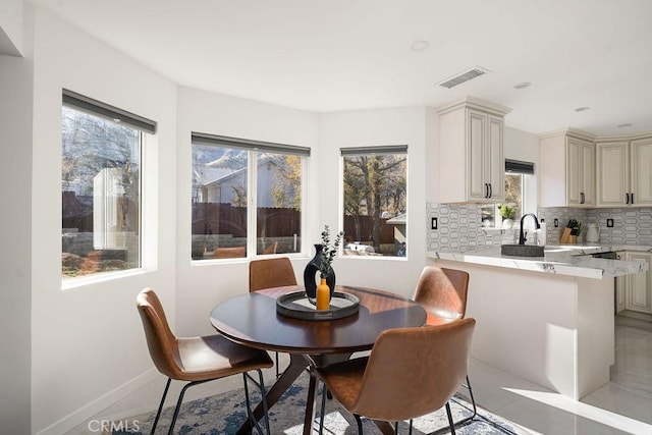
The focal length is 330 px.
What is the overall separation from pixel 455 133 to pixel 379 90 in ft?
3.08

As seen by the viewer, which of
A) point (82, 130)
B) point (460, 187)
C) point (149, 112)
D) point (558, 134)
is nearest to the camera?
point (82, 130)

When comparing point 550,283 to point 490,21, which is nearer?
point 490,21

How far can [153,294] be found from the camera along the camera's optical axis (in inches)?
74.3

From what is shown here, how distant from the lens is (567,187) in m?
4.36

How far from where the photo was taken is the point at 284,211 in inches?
144

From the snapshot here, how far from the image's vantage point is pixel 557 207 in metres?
4.67

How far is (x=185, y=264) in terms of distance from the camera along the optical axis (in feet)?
9.90

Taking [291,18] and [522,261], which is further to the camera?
[522,261]

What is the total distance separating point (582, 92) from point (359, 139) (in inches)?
81.8

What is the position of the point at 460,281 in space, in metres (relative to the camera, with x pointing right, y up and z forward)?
(0.97, -0.46, 2.42)

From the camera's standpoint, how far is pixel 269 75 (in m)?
2.76

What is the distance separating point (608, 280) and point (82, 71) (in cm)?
408

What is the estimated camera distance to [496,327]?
9.55 ft

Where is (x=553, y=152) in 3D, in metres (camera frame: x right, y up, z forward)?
(3.02, 0.87, 4.45)

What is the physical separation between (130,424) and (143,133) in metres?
2.12

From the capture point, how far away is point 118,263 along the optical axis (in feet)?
8.34

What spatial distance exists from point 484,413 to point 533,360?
749 mm

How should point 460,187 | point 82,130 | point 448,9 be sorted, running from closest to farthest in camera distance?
point 448,9, point 82,130, point 460,187

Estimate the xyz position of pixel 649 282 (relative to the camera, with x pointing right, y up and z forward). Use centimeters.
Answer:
(407, -82, 421)

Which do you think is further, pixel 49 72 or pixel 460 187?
pixel 460 187

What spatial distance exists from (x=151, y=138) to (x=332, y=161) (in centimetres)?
176

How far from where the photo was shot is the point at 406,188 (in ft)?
11.7
